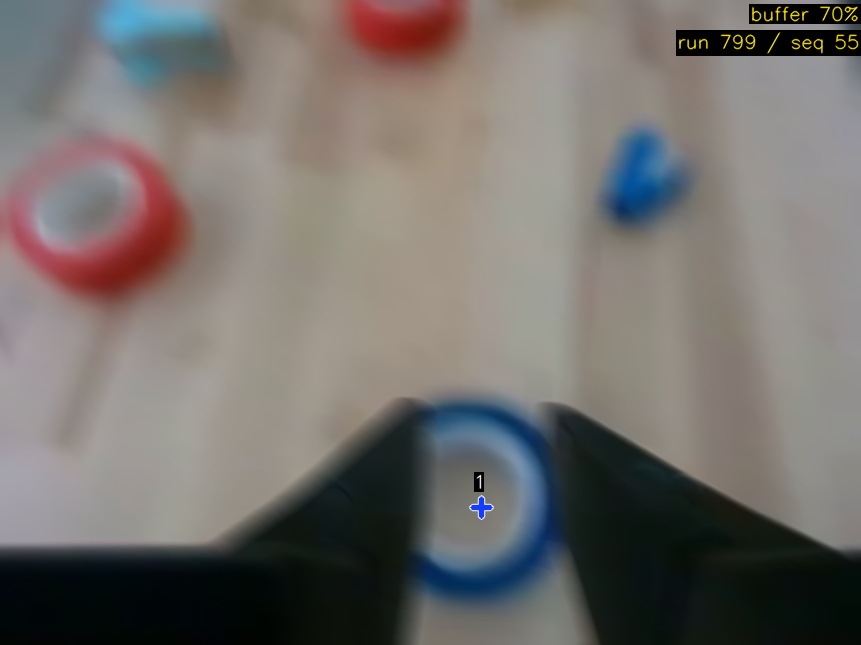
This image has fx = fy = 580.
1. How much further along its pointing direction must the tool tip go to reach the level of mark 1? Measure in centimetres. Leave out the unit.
6.8
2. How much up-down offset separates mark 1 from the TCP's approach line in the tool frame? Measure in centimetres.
6.9 down
